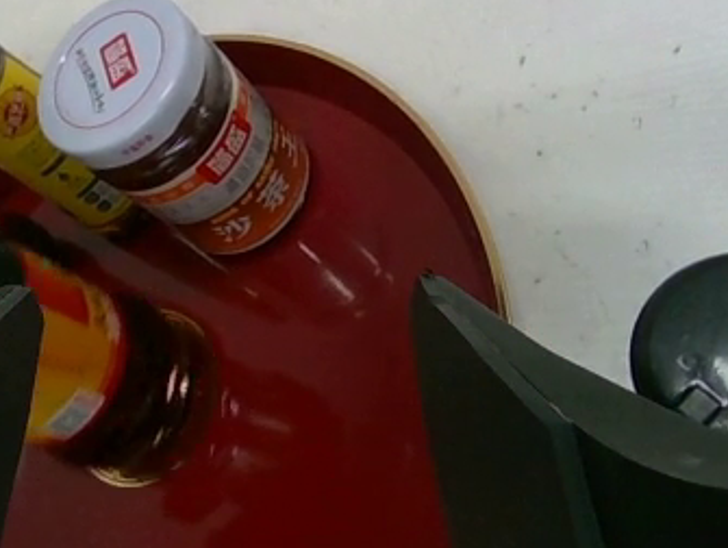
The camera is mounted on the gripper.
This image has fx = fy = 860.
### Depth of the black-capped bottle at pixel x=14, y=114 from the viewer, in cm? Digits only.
28.9

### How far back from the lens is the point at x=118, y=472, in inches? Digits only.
12.7

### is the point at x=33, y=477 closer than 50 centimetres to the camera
yes

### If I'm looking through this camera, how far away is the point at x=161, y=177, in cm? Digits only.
27.6

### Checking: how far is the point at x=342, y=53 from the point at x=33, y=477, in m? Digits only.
0.218

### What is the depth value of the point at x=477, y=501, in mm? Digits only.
114

